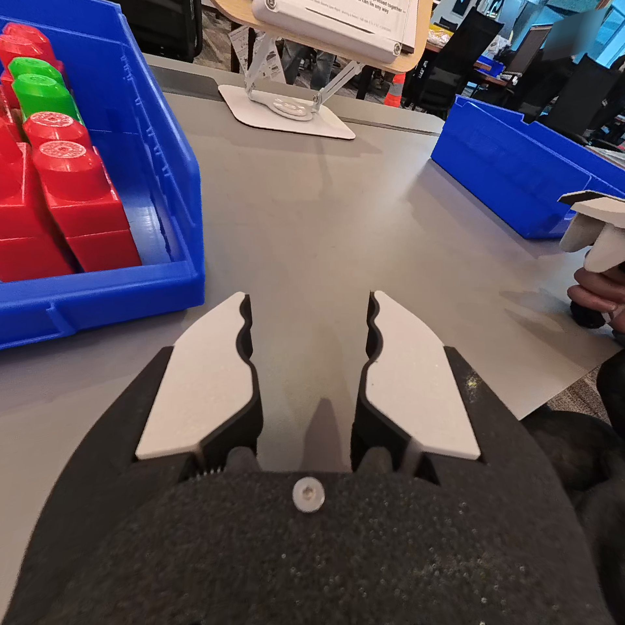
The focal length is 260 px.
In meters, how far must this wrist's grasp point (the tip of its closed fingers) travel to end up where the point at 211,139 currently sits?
0.326

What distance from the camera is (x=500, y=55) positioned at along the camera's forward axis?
106.15 inches

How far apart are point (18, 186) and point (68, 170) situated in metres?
0.031

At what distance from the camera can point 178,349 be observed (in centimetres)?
8.8

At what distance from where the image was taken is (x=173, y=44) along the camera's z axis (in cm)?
133.2

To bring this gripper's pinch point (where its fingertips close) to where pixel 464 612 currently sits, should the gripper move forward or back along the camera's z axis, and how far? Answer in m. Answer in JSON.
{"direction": "back", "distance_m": 0.106}

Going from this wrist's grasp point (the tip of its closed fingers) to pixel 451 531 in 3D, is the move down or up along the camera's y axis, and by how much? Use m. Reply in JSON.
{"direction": "down", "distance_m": 0.047}

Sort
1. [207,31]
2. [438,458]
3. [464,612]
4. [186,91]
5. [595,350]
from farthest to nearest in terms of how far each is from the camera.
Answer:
[207,31] → [186,91] → [595,350] → [438,458] → [464,612]

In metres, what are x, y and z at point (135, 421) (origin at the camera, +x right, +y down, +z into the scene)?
(-0.044, 0.027, 0.066)

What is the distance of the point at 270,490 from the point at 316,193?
33.8cm

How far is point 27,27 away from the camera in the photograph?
20.7 cm

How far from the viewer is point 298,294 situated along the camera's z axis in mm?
221

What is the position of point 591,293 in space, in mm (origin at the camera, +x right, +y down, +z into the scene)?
(303, -21, 285)

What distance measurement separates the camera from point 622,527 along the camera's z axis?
0.191 metres

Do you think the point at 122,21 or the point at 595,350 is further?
the point at 595,350

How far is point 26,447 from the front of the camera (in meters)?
0.121

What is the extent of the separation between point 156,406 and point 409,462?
0.217 feet

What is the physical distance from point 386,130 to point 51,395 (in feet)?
2.297

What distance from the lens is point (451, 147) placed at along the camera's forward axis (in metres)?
0.496

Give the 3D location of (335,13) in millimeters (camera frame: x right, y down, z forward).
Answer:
(29, -382, 334)

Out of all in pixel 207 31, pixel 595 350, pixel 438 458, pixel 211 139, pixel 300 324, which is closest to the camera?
pixel 438 458

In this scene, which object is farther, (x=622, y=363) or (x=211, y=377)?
(x=622, y=363)

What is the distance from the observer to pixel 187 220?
0.431 ft

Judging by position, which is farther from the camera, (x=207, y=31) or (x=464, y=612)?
(x=207, y=31)

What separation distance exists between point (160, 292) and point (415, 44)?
21.20 inches

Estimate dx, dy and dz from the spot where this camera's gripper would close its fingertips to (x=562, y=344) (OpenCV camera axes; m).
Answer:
(0.264, 0.043, 0.132)

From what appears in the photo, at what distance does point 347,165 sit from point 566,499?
1.472 ft
